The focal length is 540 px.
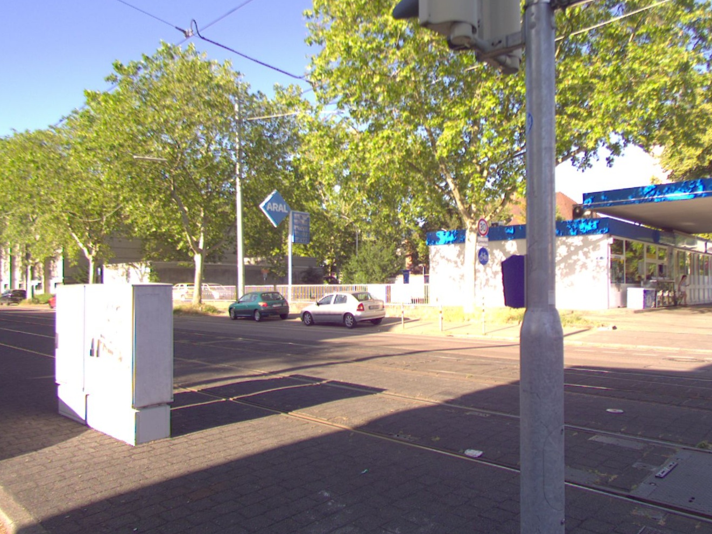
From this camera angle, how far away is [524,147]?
1.84 meters

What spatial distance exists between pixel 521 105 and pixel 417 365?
7782 mm

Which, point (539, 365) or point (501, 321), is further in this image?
point (501, 321)

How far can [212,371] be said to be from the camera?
9291mm

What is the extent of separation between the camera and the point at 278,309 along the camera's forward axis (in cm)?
2638

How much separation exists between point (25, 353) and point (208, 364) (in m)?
5.11

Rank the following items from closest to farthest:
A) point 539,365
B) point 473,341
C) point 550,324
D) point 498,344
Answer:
1. point 539,365
2. point 498,344
3. point 473,341
4. point 550,324

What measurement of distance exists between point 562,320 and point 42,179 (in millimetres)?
37212

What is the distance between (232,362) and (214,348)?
113 inches

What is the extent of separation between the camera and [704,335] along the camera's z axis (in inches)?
582

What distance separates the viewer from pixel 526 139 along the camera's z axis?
6.08ft

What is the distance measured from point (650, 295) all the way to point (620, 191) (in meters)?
4.89

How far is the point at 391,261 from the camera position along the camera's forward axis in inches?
1342

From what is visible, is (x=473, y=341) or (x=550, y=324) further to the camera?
(x=550, y=324)

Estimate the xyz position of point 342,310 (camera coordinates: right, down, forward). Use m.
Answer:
(-0.49, 1.72, 21.62)

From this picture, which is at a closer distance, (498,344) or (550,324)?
(498,344)

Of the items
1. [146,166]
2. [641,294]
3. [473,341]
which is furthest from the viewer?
[146,166]

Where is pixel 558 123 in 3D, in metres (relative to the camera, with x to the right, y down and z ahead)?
(0.72, -0.50, 1.87)

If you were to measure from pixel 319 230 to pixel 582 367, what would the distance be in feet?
160

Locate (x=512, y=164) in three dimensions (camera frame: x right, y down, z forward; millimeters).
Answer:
(5986, -3794, 20161)

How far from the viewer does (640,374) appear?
7917 millimetres

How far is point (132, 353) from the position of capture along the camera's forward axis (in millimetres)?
4775

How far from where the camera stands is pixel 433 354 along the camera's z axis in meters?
10.9
